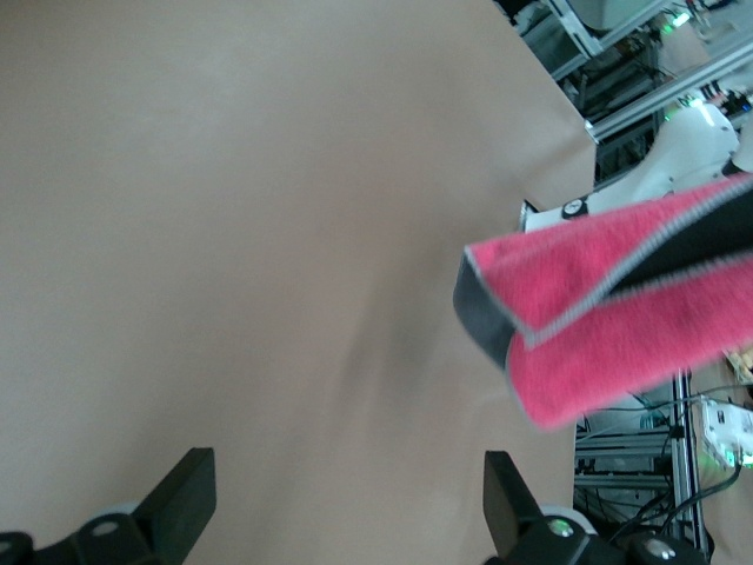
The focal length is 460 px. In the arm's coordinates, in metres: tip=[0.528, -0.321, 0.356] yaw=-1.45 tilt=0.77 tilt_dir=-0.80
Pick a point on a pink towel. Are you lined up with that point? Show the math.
Pink towel: at (612, 318)
Where the gripper would land, going straight down: (141, 457)
Error right in the image ≈ 0.203 m
Error up in the image ≈ 0.083 m
Image right, in the arm's axes = (cos(yaw), sin(yaw)) = (cos(-1.45), sin(-1.45)) = (0.121, -0.993)
Image up, in the arm's axes = (-sin(yaw), cos(yaw)) = (0.993, 0.121)
Move = error right × image right + error up × image up = 0.203 × (0.121, -0.993) + 0.083 × (0.993, 0.121) = (0.107, -0.192) m
New position = tip + move = (0.528, -0.321) + (0.107, -0.192) = (0.635, -0.513) m
Length of the move = √(0.107² + (-0.192)²) = 0.220 m
Lined up (within 0.02 m)? 0.220 ≥ 0.02, so no
